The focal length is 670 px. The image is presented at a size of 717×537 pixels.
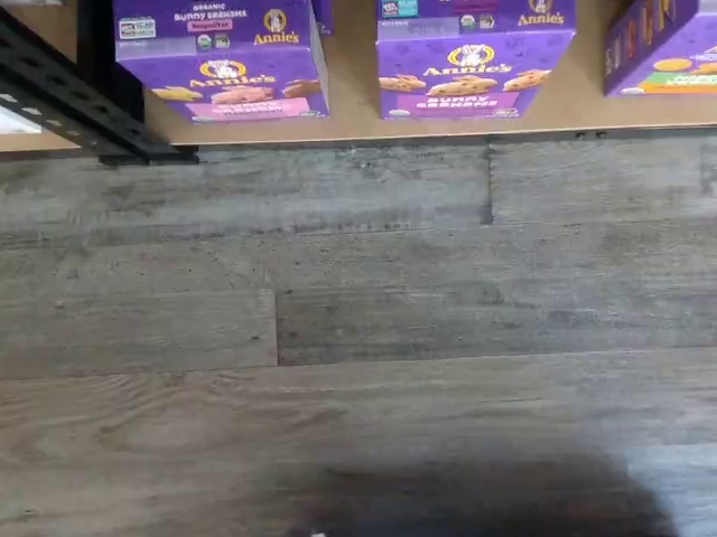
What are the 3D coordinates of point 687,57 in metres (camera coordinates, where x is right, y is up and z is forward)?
(0.256, 0.179, 0.544)

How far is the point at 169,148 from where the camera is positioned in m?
0.685

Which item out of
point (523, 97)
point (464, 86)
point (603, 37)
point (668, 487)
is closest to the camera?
point (464, 86)

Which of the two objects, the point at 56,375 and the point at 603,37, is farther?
the point at 56,375

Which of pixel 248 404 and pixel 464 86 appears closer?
pixel 464 86

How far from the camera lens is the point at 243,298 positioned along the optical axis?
28.96 inches

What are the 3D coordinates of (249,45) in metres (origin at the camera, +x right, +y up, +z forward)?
(-0.083, 0.164, 0.473)

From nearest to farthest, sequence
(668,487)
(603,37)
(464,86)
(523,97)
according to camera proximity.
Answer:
(464,86) < (523,97) < (603,37) < (668,487)

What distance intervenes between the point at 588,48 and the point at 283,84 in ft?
1.029

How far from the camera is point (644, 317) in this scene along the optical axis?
718 mm

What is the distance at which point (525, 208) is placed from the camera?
0.729m

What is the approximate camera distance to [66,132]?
621 mm

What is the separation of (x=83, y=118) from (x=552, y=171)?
18.42 inches

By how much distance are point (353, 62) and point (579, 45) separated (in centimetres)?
22.2

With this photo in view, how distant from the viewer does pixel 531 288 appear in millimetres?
723

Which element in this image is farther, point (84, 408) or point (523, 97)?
point (84, 408)

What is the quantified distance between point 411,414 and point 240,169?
326 millimetres

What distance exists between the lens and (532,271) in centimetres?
72.4

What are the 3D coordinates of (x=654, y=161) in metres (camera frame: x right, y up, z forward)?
(0.307, 0.127, 0.727)

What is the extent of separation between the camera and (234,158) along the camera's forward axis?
2.447 feet

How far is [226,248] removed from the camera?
0.740 metres

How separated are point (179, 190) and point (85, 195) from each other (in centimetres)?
10.4

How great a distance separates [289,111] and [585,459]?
46.5 cm
